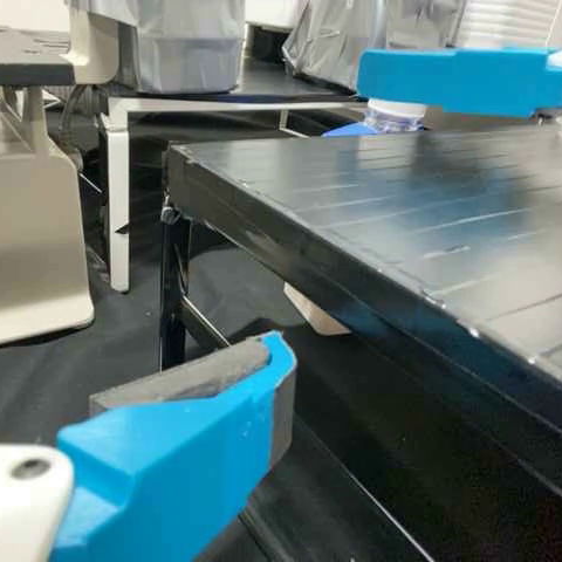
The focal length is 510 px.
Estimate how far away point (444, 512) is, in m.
0.28
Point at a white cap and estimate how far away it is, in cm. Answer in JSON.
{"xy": [396, 108], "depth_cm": 33.7}
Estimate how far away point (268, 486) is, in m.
0.28
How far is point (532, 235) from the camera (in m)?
0.19
